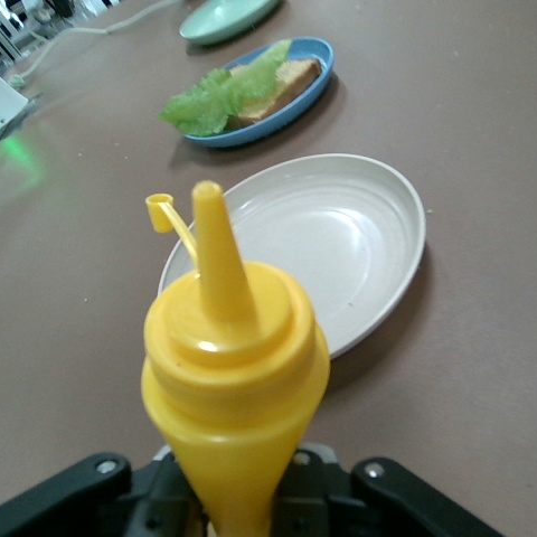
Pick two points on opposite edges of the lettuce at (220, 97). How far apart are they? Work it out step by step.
Actual size ≈ 14.6 cm
Opposite edges: (176, 127), (287, 53)
Apparent size = √((287 − 176)² + (127 − 53)²) = 133 px
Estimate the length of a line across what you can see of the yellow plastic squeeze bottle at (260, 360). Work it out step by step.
Actual size ≈ 4.2 cm
Opposite edges: (147, 357), (329, 362)
Apparent size = √((329 − 147)² + (362 − 357)²) = 182 px
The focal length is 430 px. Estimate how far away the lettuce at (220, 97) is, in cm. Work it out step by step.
Distance from the camera = focal length × actual size ÷ apparent size = 430 × 14.6 ÷ 133 = 47.2 cm
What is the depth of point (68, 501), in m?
0.098
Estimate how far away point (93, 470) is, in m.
0.109
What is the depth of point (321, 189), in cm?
35.0
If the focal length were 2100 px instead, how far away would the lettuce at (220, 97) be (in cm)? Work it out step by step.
Distance from the camera = focal length × actual size ÷ apparent size = 2100 × 14.6 ÷ 133 = 230.5 cm
